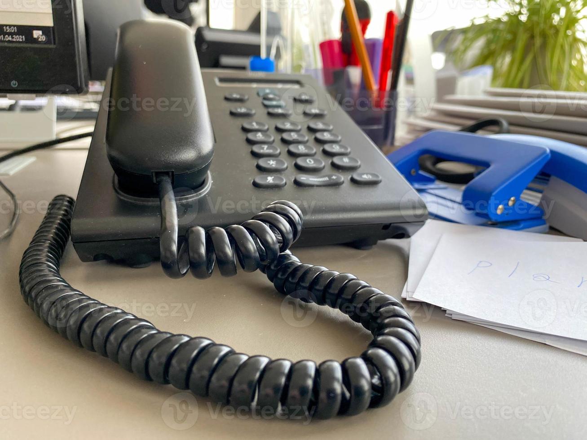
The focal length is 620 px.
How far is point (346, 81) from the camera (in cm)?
51.6
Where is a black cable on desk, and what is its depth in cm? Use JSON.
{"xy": [222, 359], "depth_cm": 21.1}
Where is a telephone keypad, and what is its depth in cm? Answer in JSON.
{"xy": [297, 145], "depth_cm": 33.5}
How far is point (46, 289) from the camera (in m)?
0.243
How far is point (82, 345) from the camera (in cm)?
22.8
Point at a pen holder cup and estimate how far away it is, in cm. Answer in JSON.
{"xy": [370, 111], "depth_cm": 51.9}
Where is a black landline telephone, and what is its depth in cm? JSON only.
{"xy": [263, 241], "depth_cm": 25.8}
